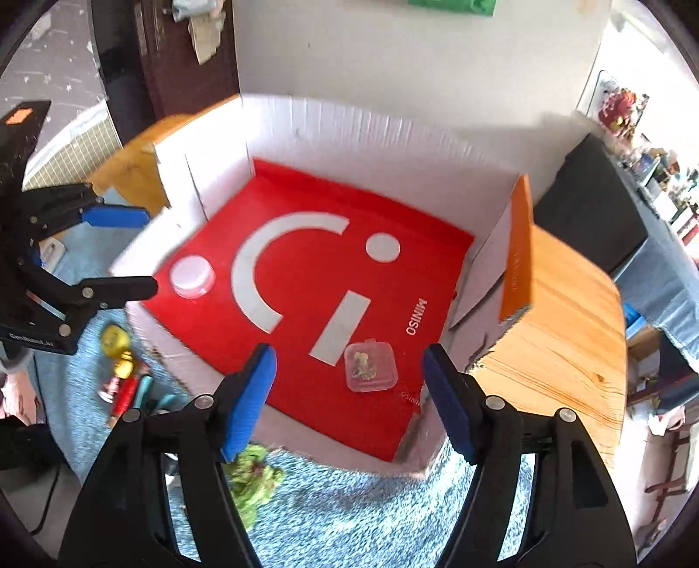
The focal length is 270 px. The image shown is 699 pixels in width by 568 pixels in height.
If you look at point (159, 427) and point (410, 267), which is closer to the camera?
point (159, 427)

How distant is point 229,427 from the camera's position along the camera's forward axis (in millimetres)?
62

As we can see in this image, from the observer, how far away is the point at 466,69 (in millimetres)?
771

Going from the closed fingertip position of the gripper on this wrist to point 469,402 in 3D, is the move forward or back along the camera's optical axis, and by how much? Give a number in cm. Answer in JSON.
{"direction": "back", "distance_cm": 5.9}

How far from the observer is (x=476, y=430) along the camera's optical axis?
6.1 cm

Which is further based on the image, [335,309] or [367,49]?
[367,49]

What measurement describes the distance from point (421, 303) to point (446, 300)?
27 millimetres

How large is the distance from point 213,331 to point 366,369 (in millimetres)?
139

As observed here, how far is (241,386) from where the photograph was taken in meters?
0.080

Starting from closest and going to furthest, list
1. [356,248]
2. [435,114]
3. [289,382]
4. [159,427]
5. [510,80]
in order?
[159,427] < [289,382] < [356,248] < [510,80] < [435,114]

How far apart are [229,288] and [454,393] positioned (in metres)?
0.227

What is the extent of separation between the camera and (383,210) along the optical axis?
29.9 cm

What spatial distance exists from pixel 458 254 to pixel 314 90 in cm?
123.3

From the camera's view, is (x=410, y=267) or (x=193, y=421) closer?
(x=193, y=421)

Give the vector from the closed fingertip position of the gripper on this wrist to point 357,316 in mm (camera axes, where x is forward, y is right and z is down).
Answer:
(108, 8, -5)

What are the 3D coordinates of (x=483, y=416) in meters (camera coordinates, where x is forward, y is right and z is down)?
(0.065, 0.040, 0.040)

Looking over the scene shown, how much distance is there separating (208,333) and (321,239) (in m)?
0.149

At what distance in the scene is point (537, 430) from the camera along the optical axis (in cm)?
5.7

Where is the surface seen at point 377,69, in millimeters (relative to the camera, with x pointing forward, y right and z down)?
(918, 132, -932)

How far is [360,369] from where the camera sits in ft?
0.684

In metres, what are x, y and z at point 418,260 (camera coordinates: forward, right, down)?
(0.275, 0.073, -0.022)

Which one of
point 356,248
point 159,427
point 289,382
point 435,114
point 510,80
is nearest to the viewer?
point 159,427

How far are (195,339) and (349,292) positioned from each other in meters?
0.150

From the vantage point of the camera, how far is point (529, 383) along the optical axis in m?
0.198

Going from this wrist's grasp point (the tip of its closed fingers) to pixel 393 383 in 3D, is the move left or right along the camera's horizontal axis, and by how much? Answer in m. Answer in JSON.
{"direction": "right", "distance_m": 0.035}

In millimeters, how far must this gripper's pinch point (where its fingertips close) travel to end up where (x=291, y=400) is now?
96

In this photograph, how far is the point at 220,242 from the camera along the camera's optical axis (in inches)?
10.91
